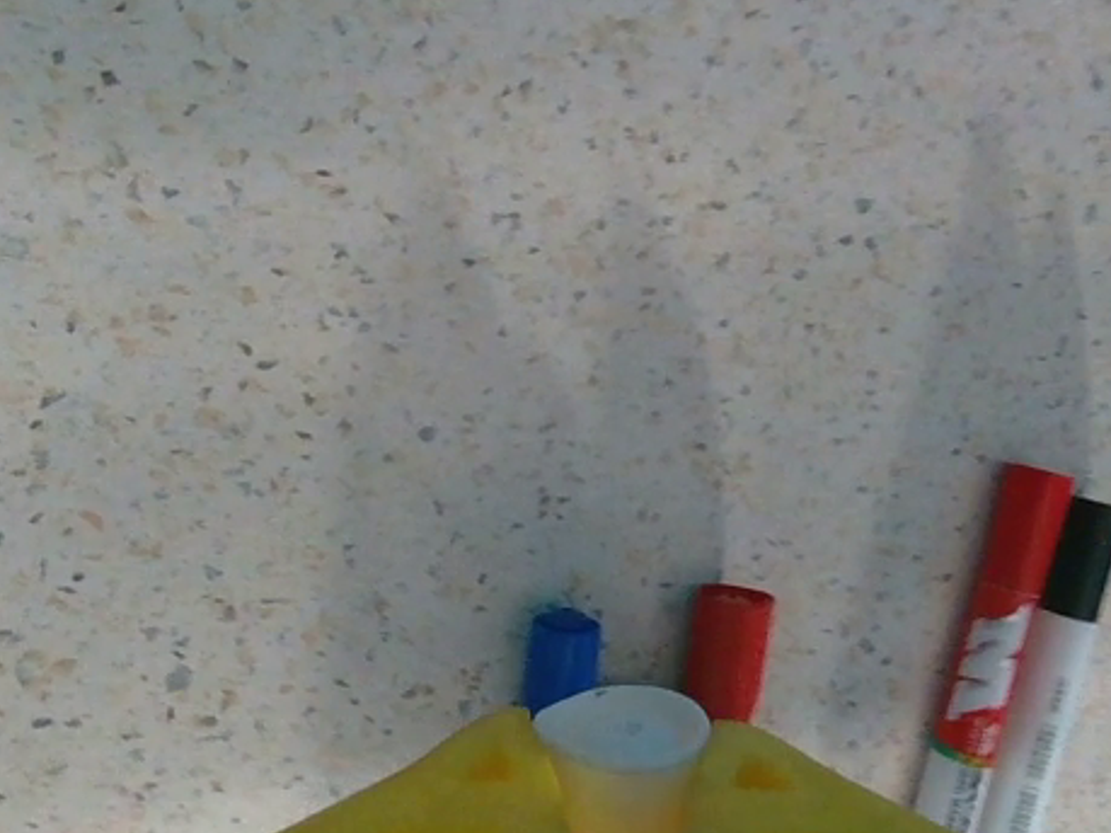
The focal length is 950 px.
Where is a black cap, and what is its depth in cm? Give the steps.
Position in the image: (1090, 533)
Opposite edges: (1066, 617), (1099, 503)
Size in the image = √((1099 - 1066)² + (617 - 503)²) = 119 px
Real size ≈ 3.0 cm
Distance = focal length × real size / size in the image = 950 × 3.0 / 119 = 23.9 cm
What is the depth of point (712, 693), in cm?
20.2
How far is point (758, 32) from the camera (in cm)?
19.6
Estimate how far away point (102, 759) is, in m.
0.17
